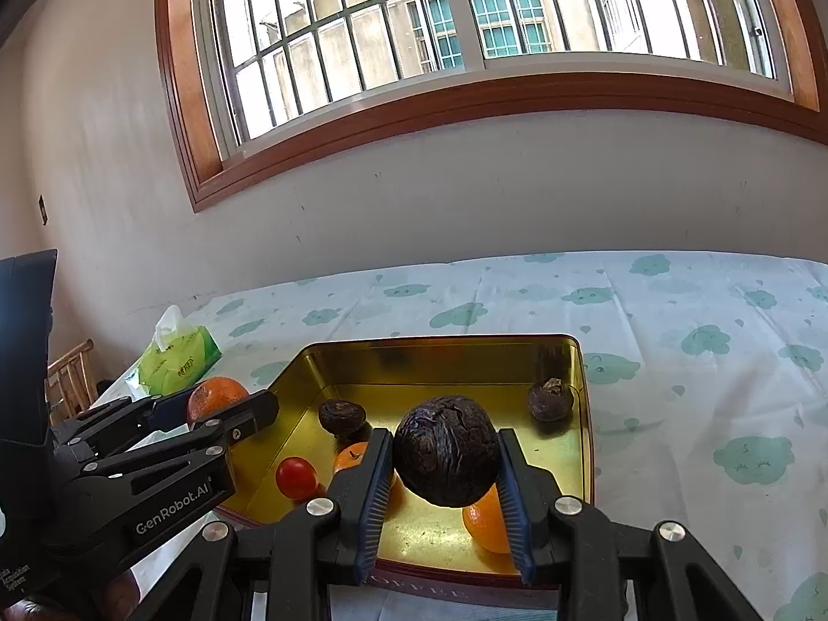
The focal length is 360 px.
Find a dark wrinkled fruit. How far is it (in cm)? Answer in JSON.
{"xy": [445, 450], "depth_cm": 10.3}
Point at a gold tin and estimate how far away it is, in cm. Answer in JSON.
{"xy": [432, 355], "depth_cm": 29.1}
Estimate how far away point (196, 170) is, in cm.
68.2
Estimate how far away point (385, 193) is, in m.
0.634
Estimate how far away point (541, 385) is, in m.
0.254
